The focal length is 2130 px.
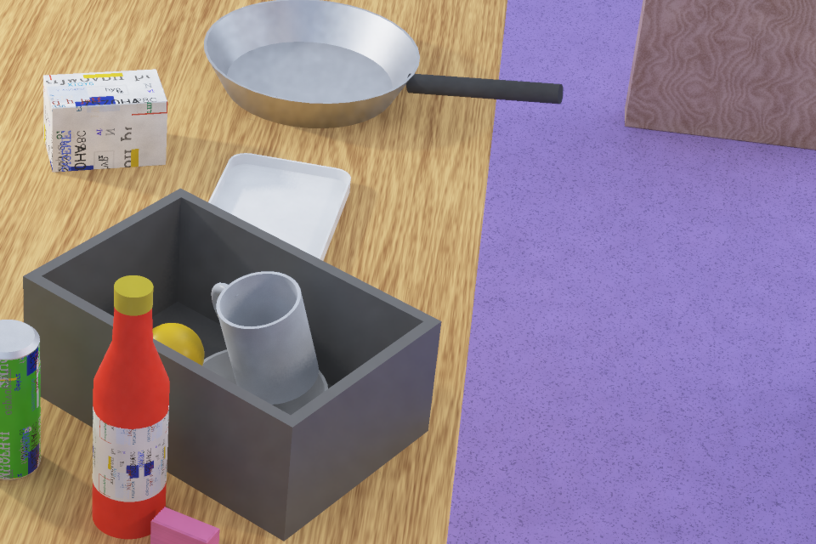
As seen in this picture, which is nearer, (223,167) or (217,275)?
(217,275)

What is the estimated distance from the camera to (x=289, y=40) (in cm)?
245.6

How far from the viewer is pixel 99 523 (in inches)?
68.53

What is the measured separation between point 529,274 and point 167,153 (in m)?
1.248

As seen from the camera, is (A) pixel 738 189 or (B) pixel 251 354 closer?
(B) pixel 251 354

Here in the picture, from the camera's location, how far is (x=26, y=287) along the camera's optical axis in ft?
5.995

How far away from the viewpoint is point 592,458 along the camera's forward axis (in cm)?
302.5

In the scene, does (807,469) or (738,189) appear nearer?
(807,469)

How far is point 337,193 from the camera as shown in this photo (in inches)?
86.53

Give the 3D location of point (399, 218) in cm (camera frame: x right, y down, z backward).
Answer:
(-0.8, -5.4, -217.4)

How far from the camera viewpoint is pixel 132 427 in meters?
1.673

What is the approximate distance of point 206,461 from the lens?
5.817 ft

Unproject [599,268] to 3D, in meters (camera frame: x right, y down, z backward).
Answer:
(0.309, -0.006, -3.431)

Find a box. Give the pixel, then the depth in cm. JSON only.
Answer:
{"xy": [104, 120], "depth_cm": 216.9}

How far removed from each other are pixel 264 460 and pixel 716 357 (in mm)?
1641

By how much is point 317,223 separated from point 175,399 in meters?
0.425

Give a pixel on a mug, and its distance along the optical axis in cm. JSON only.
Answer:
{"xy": [273, 347], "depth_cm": 181.6}

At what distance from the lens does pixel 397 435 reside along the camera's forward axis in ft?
6.053

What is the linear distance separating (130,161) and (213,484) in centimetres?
53.0
